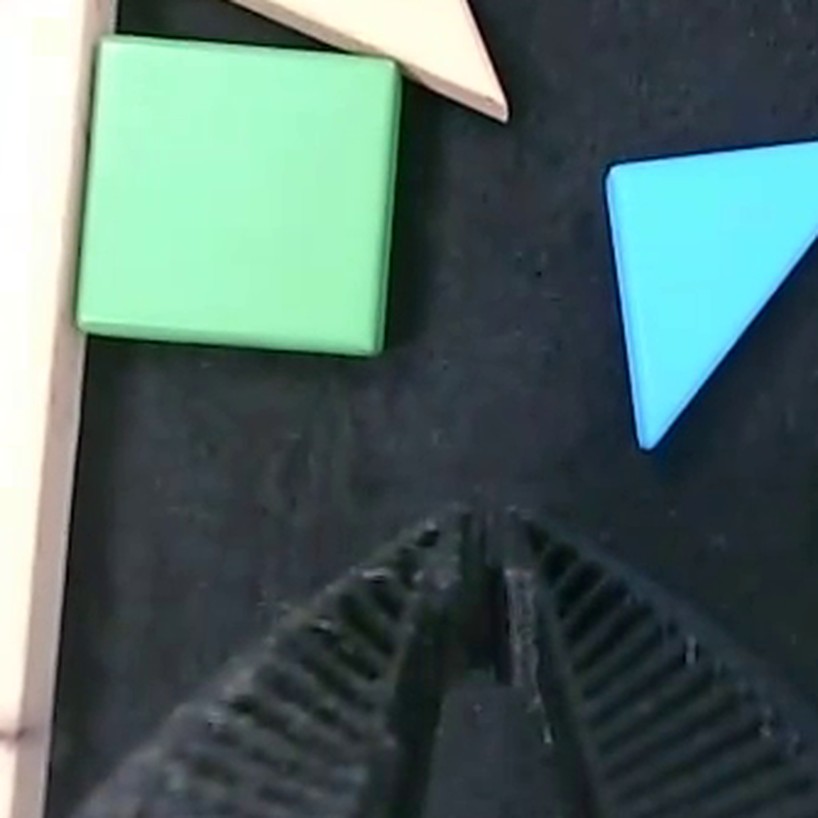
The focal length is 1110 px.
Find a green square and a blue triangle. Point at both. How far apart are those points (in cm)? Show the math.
Green square: pixel (241, 187), depth ≈ 13.5 cm
Blue triangle: pixel (713, 226), depth ≈ 13.5 cm
Difference across the image ≈ 5.8 cm
Depth difference = 13.5 - 13.5 = 0.0 cm
Straight-line distance = sqrt(difference across the image^2 + depth difference^2) = sqrt(5.8^2 + 0.0^2) = 5.8 cm
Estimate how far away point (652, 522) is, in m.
0.142
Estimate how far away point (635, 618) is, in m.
0.111
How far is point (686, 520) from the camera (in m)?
0.142
